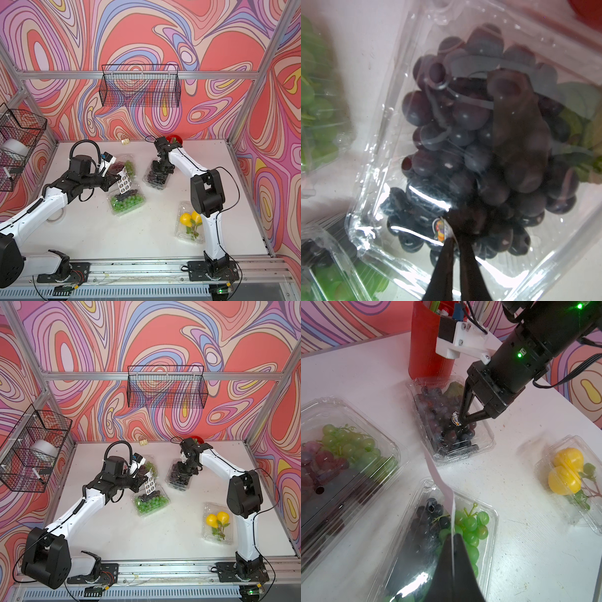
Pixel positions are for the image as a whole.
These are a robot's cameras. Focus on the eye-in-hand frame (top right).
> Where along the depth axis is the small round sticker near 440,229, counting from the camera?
Roughly 9.7cm.
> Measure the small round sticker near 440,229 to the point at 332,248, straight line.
Roughly 13.2cm.
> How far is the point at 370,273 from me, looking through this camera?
Roughly 18.7cm.
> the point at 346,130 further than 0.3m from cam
No.
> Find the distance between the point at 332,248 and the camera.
Roughly 16.3cm.
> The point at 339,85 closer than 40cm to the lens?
Yes.
